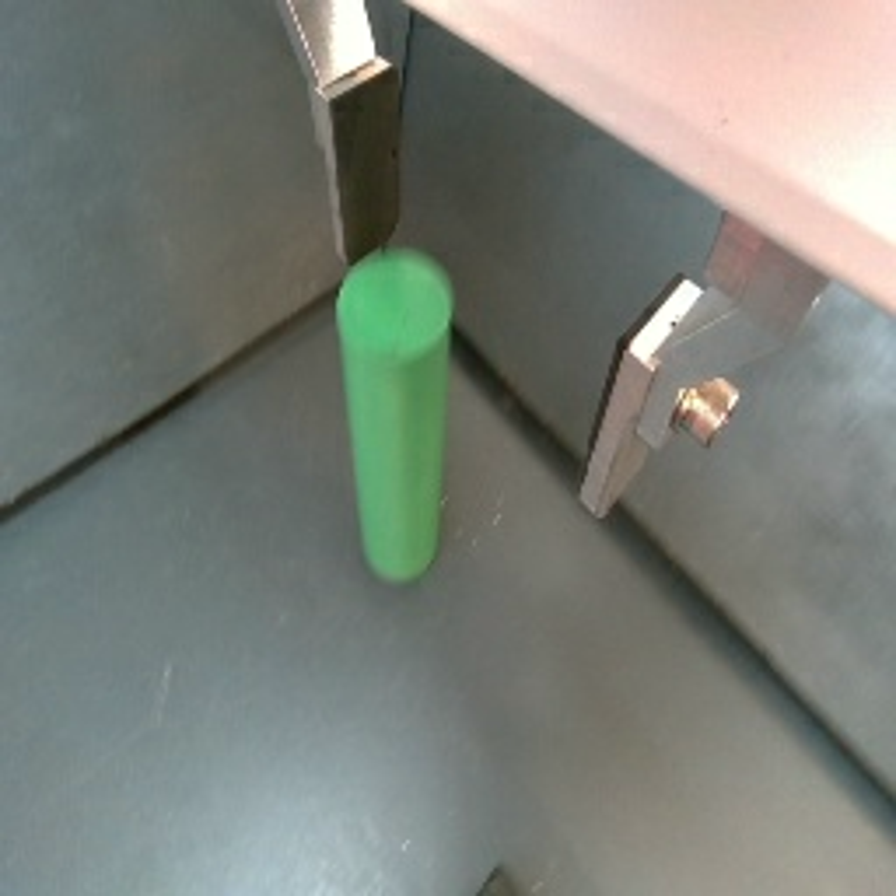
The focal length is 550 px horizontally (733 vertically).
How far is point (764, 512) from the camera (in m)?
0.208
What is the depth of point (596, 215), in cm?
24.6
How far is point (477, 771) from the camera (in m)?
0.195
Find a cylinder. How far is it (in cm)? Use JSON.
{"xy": [393, 309], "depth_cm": 15.4}
